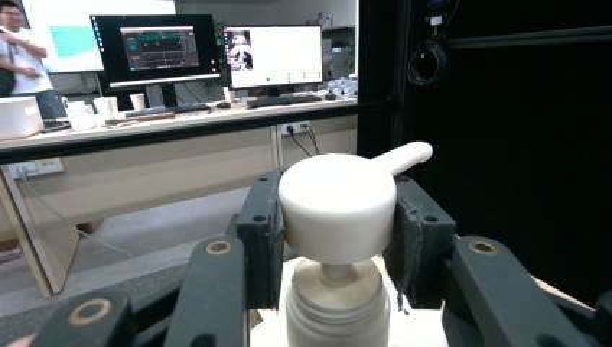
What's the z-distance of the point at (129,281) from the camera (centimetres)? ~155.2 cm
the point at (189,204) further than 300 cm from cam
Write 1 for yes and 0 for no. 0
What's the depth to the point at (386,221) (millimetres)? ~87 mm
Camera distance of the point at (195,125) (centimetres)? ~110.7 cm
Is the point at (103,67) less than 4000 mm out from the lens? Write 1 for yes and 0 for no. 1
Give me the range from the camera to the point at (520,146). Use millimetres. ~1098 mm
